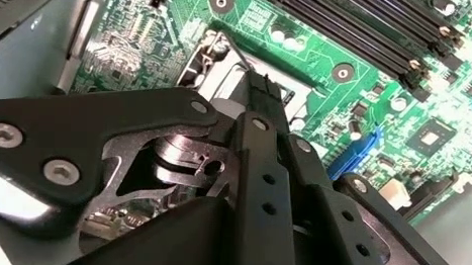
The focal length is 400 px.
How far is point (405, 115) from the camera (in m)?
0.230
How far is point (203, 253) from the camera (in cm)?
7.5
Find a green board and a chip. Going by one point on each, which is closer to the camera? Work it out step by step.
Green board: pixel (142, 48), depth ≈ 21.0 cm
Chip: pixel (433, 136), depth ≈ 23.7 cm
Compare the depths: 21.0 < 23.7
Answer: green board
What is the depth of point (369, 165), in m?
0.251
